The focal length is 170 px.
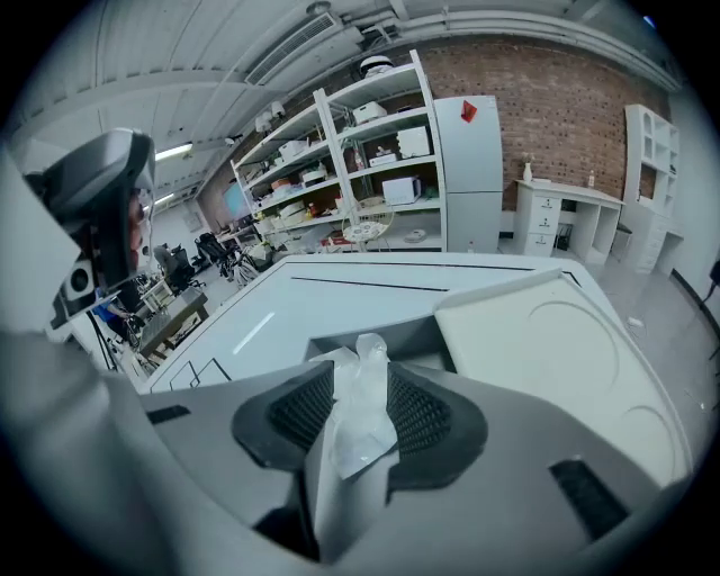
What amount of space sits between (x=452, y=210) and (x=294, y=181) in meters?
2.511

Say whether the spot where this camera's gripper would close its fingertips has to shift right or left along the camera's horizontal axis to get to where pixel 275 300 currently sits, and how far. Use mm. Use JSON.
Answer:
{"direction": "left", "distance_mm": 183}

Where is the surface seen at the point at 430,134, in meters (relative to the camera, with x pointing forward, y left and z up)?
(1.228, -0.665, 1.390)

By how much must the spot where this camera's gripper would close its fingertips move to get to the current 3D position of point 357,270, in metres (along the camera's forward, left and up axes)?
(0.262, -0.002, 0.079)

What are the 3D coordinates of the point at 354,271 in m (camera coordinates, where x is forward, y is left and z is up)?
(0.365, 0.010, 0.023)

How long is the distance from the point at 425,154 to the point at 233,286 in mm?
3619

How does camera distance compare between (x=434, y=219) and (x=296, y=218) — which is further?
(x=296, y=218)

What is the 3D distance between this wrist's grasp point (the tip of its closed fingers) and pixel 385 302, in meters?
0.170

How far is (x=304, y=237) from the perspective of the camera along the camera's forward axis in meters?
2.388

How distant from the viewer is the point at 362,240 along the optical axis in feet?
5.001

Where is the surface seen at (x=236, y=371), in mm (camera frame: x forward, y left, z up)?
(218, 196, -143)

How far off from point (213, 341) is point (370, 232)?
153.0 cm

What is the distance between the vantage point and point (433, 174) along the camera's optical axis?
1.708m

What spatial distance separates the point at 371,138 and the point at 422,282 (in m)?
2.344

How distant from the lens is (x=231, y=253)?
368.8 cm

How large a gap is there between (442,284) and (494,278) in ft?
0.299

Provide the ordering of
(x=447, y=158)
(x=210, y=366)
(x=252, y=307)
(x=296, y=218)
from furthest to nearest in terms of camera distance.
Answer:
(x=296, y=218)
(x=447, y=158)
(x=252, y=307)
(x=210, y=366)

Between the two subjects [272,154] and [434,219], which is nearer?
[434,219]

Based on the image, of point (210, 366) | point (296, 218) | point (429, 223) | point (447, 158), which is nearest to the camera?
point (210, 366)

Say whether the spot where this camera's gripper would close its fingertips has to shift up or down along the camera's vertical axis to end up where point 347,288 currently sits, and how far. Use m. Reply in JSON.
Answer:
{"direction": "up", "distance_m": 0.041}

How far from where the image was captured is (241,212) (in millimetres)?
3065

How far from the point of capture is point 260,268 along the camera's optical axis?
9.395ft

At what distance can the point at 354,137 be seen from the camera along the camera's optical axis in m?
1.563

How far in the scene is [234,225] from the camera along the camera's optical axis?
3833mm

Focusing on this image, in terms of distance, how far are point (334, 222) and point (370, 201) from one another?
3.048 feet

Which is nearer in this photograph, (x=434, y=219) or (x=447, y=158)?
(x=447, y=158)

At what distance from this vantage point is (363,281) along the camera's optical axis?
0.325 m
